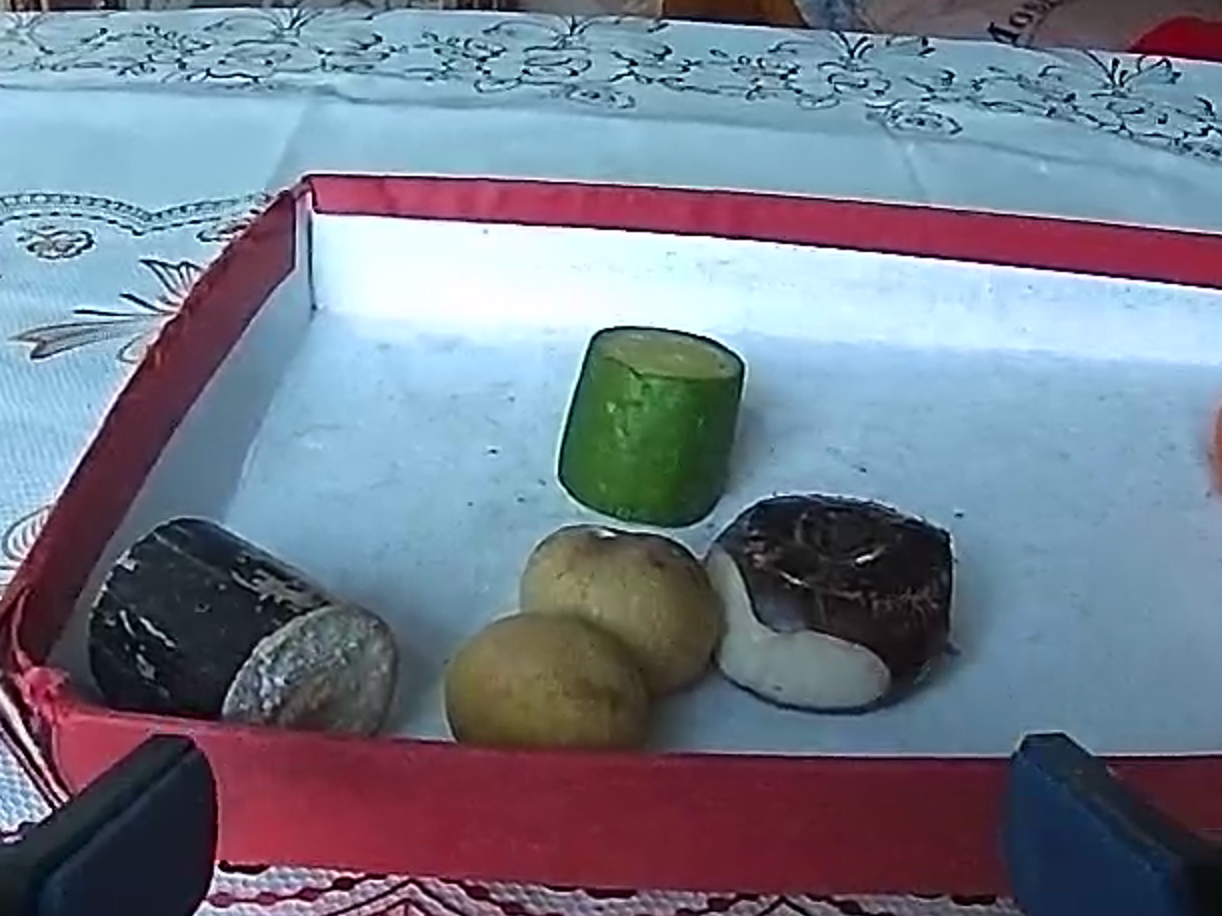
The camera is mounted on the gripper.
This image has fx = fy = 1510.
Q: From the gripper camera's point of view, where exactly is the dark cane stub? Please answer with x, y, z in mm using the axes x forward, y right, z down.
A: (201, -55, 31)
Q: What is the 3D position of the dark half-peeled tuber relative to the camera, given as x, y, z in mm with axes x forward, y right, z down?
A: (231, 36, 33)
